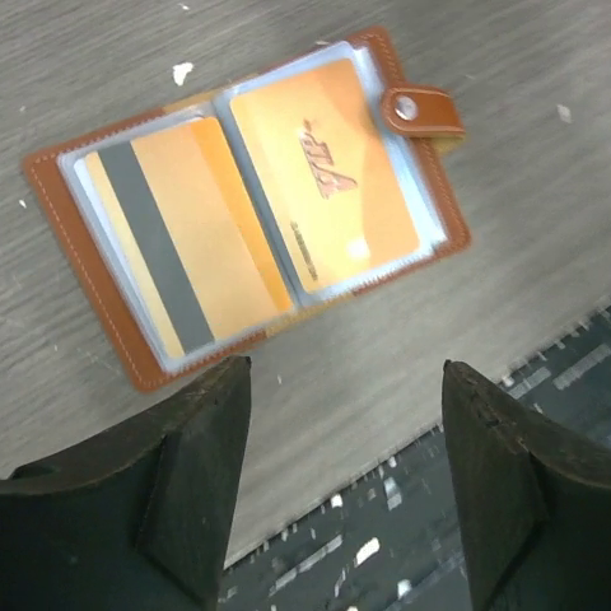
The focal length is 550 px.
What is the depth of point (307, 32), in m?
0.240
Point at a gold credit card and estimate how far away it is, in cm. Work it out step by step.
Location: (303, 117)
Edge pixels: (289, 78), (362, 271)
Apparent size = √((362 − 289)² + (271 − 78)²) = 206 px
Real size ≈ 8.4 cm
Distance from the camera = focal length × real size / apparent size = 550 × 8.4 / 206 = 22.4 cm
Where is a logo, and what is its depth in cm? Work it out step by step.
Location: (332, 183)
Edge pixels: (299, 138), (341, 191)
Apparent size = √((341 − 299)² + (191 − 138)²) = 68 px
Real size ≈ 2.7 cm
Distance from the camera = focal length × real size / apparent size = 550 × 2.7 / 68 = 21.8 cm
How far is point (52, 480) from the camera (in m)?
0.069
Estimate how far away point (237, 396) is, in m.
0.133
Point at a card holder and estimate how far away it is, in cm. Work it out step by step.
Location: (251, 203)
Edge pixels: (79, 278), (456, 111)
Apparent size = √((456 − 79)² + (278 − 111)²) = 412 px
Real size ≈ 16.7 cm
Distance from the camera = focal length × real size / apparent size = 550 × 16.7 / 412 = 22.3 cm
